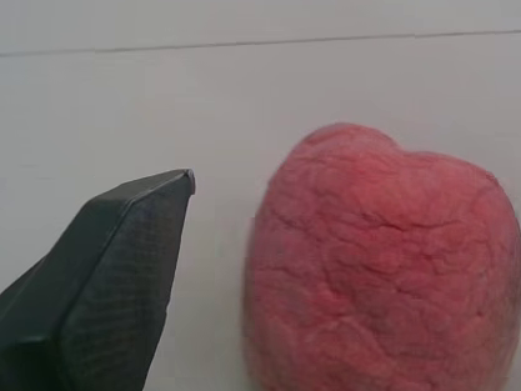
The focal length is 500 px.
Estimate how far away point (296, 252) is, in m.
0.081
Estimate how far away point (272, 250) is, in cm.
8.3
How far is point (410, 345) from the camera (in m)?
0.075
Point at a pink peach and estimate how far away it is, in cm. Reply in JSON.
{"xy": [386, 300], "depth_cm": 7.5}
